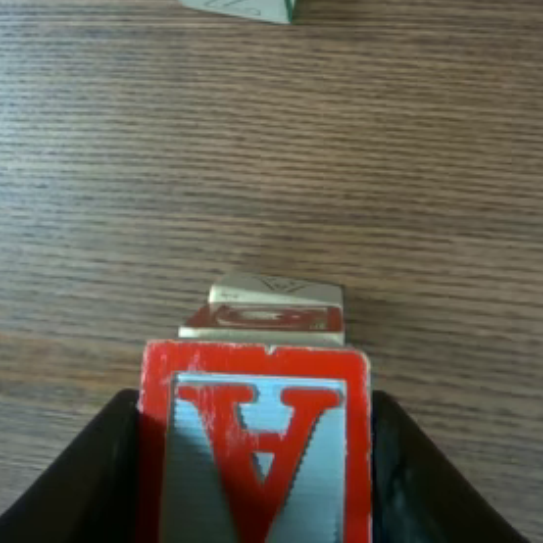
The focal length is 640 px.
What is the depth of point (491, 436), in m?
0.165
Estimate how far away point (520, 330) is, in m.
0.165
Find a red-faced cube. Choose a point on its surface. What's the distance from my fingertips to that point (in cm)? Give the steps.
Where the fingertips would meet: at (253, 422), depth ≈ 9.5 cm
Red-faced cube: at (253, 408), depth ≈ 8.2 cm
Ahead = object depth - fingertip depth = 8.2 - 9.5 = -1.3 cm
Right of the fingertips ≈ 0.0 cm
Down from the fingertips ≈ -0.6 cm
Straight-line distance = √(ahead² + right² + down²) = √((-1.3)² + 0.0² + (-0.6)²) = 1.4 cm
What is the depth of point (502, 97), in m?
0.167
